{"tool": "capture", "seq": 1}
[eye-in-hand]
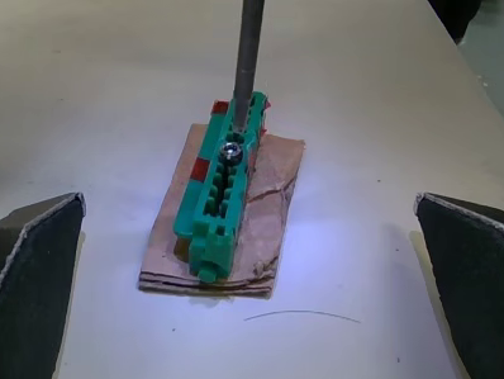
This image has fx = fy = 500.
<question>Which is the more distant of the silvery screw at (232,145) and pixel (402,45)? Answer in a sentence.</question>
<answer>That would be pixel (402,45).</answer>
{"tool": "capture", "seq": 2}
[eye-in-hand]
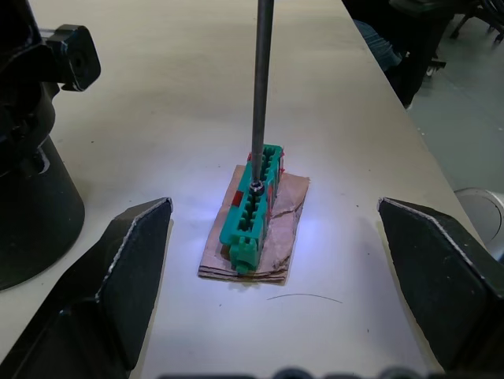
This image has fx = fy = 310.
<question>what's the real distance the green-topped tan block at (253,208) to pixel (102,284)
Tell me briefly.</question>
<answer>Roughly 50 millimetres in a straight line.</answer>
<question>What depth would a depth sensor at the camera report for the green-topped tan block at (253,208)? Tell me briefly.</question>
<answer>Approximately 97 millimetres.</answer>
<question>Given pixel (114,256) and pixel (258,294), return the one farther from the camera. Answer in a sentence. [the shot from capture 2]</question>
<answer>Pixel (258,294) sits farther back.</answer>
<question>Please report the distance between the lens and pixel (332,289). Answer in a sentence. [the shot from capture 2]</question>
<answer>Pixel (332,289) sits about 92 millimetres away.</answer>
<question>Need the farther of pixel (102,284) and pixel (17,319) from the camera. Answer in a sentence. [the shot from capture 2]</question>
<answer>Pixel (17,319) is the farther one.</answer>
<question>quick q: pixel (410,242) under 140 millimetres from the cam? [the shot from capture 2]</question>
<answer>yes</answer>
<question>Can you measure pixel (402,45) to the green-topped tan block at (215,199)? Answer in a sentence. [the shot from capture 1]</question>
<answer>I'd say 102 millimetres.</answer>
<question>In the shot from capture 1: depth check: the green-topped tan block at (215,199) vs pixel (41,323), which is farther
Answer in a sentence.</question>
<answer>The more distant is the green-topped tan block at (215,199).</answer>
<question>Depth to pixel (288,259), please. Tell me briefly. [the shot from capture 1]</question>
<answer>Looks like 106 millimetres.</answer>
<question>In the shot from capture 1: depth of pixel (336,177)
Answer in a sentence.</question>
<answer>Its depth is about 123 millimetres.</answer>
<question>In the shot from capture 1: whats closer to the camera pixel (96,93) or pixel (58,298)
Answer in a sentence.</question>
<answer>Pixel (58,298) is closer to the camera.</answer>
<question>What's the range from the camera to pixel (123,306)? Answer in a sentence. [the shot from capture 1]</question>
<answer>Its depth is about 96 millimetres.</answer>
